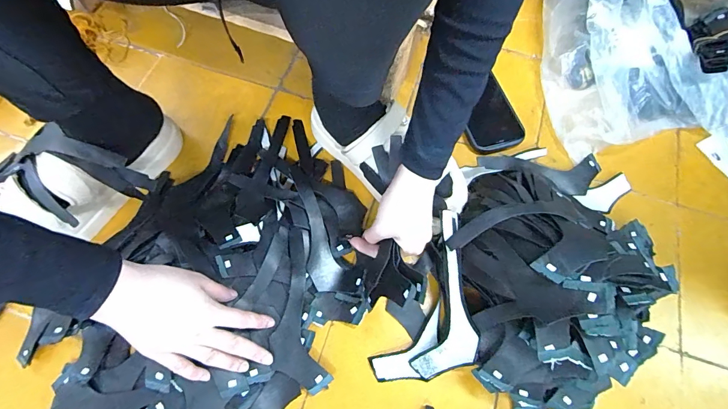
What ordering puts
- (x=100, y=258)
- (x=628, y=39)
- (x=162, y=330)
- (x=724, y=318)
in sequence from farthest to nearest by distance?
(x=628, y=39)
(x=724, y=318)
(x=162, y=330)
(x=100, y=258)

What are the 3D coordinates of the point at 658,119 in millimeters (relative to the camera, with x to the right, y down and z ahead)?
(427, -124, 536)

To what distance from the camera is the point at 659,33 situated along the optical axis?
0.524 m

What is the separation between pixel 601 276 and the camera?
334 mm

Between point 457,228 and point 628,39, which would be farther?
point 628,39

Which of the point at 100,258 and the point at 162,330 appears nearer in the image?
the point at 100,258

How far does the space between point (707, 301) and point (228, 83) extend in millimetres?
702

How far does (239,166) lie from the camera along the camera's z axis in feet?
1.641

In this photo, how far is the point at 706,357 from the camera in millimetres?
422

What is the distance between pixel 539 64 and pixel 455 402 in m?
0.506

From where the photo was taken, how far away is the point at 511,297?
371 mm

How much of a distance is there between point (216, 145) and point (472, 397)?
45.8cm

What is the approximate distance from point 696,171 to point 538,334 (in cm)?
39.3

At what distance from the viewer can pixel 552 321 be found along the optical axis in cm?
34.0

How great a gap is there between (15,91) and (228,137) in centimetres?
24.0

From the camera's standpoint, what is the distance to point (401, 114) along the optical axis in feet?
1.480

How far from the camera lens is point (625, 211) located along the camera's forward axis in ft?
1.639

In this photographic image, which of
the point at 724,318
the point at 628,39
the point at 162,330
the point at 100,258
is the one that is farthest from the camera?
the point at 628,39

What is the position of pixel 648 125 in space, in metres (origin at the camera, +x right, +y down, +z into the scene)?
(0.410, -0.114, 0.532)

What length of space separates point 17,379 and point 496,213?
0.559 meters

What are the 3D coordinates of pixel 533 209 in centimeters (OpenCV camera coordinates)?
(19.1, 0.6, 41.5)

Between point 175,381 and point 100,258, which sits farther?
point 175,381

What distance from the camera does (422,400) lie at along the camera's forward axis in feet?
1.315
